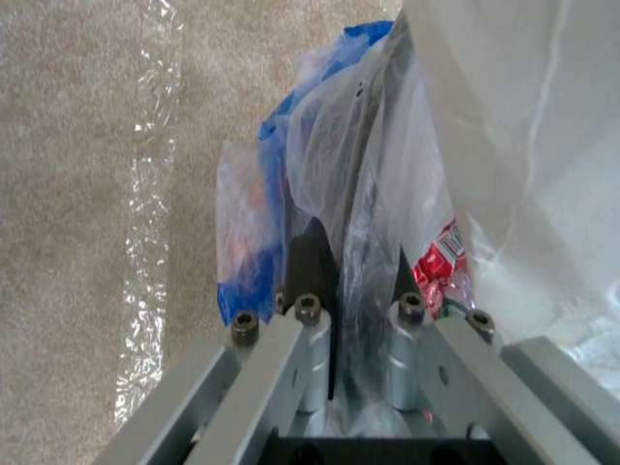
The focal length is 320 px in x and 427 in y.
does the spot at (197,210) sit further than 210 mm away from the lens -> yep
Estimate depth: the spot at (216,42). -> 395 mm
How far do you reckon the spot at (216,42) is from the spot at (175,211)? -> 167 mm
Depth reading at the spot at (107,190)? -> 327 mm
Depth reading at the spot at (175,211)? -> 362 mm
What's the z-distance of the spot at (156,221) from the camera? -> 351 mm
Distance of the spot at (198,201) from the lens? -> 376 mm
